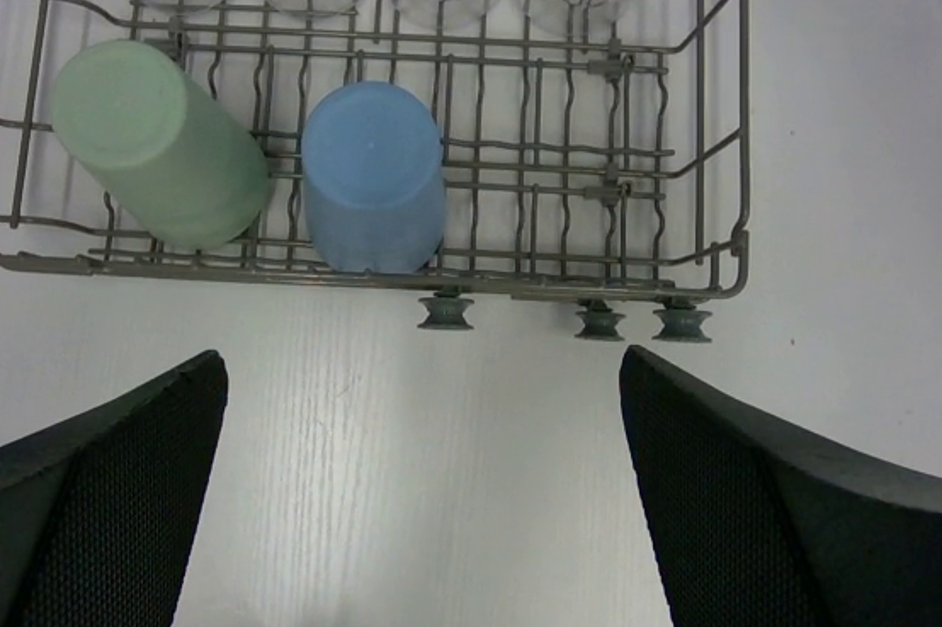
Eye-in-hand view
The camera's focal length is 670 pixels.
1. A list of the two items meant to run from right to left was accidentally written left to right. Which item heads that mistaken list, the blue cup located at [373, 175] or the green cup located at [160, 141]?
the green cup
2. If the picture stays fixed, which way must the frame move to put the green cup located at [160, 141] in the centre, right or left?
left
